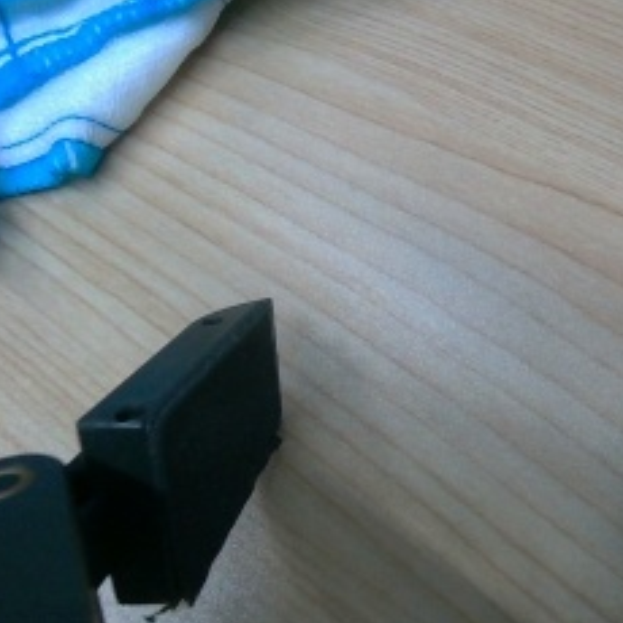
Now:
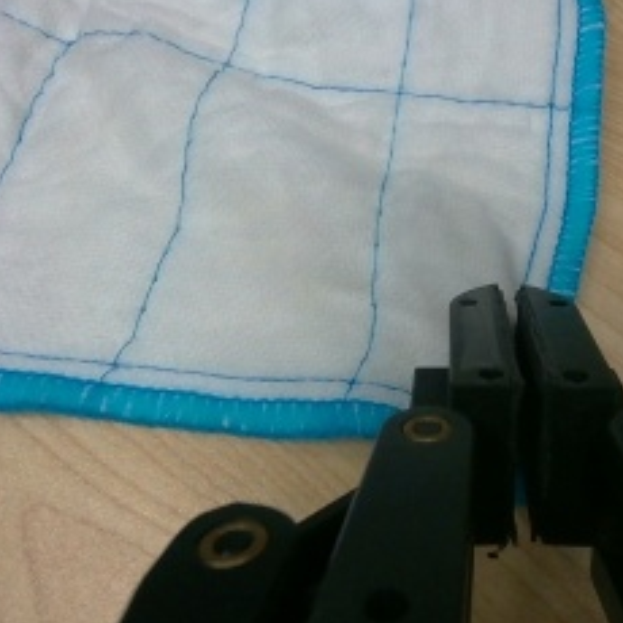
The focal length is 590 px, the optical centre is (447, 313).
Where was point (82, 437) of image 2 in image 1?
out of view
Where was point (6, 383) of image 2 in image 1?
out of view
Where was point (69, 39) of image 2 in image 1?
out of view
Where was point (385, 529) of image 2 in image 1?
on the gripper
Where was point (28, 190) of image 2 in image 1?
out of view
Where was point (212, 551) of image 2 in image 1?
on the gripper
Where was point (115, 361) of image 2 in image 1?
out of view
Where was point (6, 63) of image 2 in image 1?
out of view
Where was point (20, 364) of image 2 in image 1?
out of view
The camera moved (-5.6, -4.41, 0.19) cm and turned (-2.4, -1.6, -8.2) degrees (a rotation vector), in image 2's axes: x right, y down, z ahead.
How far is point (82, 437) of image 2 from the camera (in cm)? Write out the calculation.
In image 1: out of view, so can't triangulate
Estimated depth ≈ 11.3 cm
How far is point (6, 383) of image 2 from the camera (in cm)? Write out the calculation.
In image 1: out of view, so can't triangulate
Estimated depth ≈ 11.5 cm
